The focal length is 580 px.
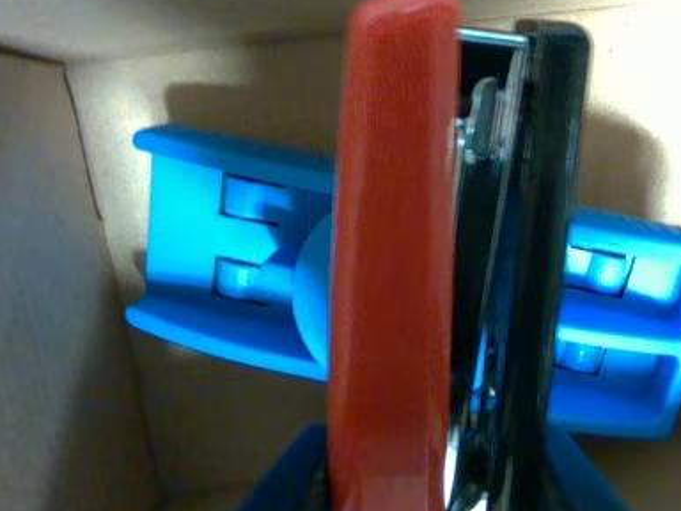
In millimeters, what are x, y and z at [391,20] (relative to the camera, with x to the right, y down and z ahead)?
(6, -27, 66)

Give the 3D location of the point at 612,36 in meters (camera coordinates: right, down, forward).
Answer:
(0.075, -0.061, 0.149)

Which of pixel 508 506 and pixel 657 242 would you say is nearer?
pixel 508 506

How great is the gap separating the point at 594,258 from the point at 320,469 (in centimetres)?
8.3

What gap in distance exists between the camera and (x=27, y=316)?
138mm

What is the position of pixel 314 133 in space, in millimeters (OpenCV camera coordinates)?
(-6, -33, 160)

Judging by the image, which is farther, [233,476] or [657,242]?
[233,476]

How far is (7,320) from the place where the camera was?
5.21 inches

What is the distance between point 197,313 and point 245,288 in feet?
0.043

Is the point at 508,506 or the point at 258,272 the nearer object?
the point at 508,506

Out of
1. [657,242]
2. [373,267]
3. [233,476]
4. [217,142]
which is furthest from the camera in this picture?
[233,476]

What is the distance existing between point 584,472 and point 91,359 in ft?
0.426

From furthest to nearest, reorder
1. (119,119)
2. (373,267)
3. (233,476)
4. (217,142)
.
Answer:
(233,476) → (119,119) → (217,142) → (373,267)

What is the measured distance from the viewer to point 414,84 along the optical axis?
66 mm

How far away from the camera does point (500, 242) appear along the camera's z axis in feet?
0.235

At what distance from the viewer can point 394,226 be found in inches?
2.60

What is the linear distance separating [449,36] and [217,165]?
0.082 metres

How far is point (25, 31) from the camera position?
0.128 m

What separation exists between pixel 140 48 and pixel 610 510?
14.3 centimetres

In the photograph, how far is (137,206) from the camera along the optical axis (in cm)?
16.7

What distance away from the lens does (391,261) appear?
0.066 metres

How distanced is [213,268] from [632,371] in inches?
4.16

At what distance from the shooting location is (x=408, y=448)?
0.068 meters
